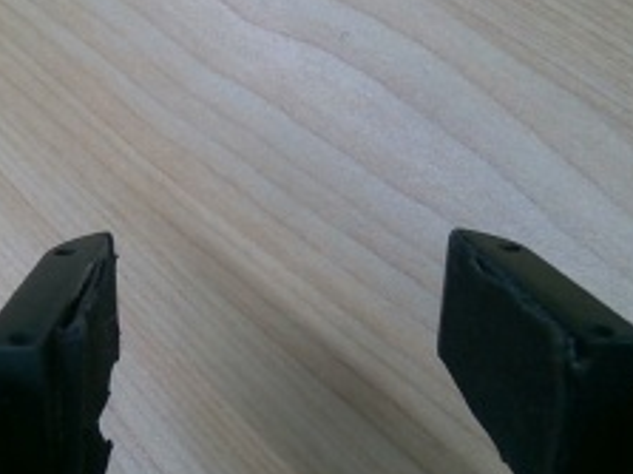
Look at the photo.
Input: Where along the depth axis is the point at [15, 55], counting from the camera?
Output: 14.9 centimetres from the camera.
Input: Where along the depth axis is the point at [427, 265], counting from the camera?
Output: 13.9 centimetres from the camera.
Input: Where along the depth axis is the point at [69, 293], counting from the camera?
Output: 7.5 centimetres from the camera.
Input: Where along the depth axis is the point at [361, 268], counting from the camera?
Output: 13.9 centimetres from the camera.
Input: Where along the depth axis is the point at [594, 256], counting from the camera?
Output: 14.1 centimetres from the camera.
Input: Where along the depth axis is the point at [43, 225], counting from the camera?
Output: 13.9 centimetres from the camera.
